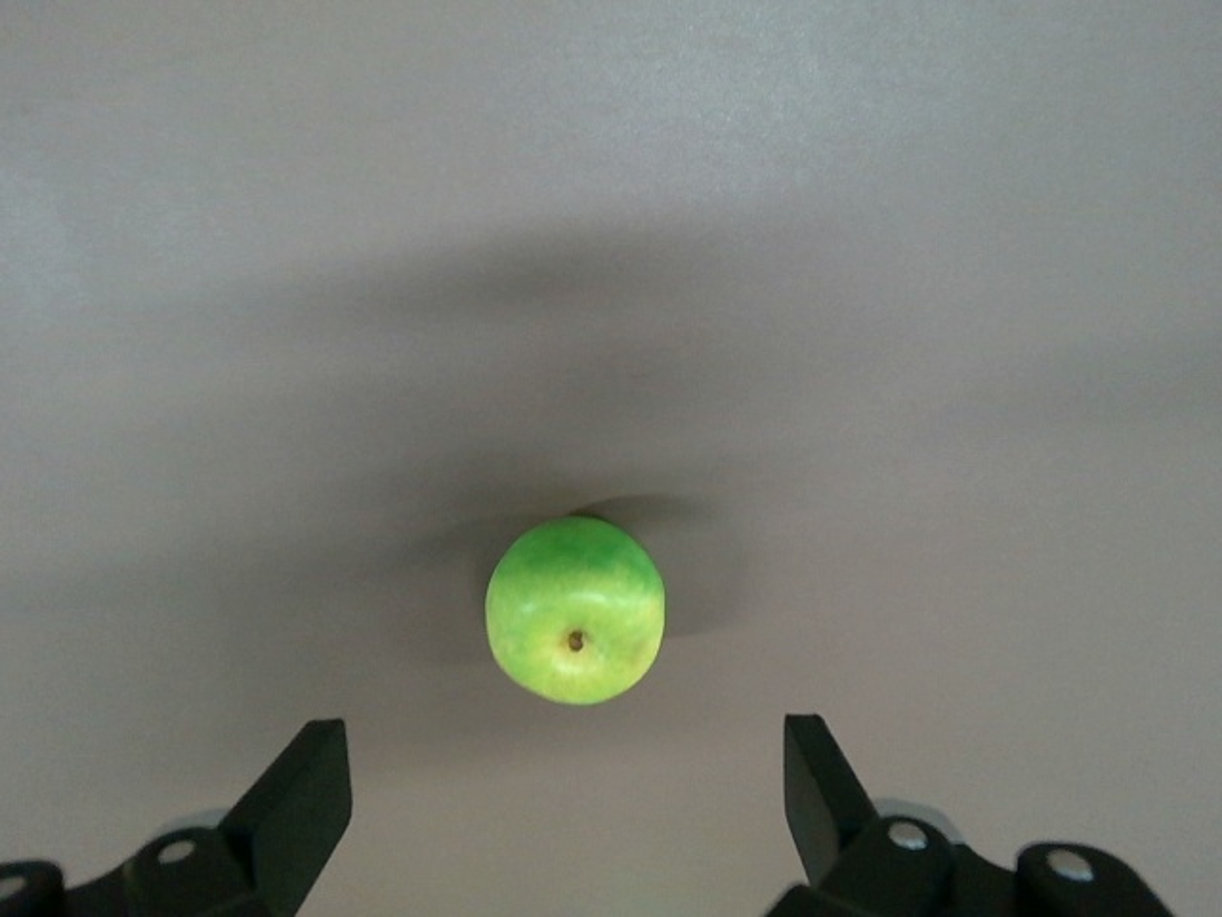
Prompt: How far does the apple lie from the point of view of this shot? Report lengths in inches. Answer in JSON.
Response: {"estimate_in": 12.5}

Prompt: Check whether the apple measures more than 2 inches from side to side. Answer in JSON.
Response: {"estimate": true}

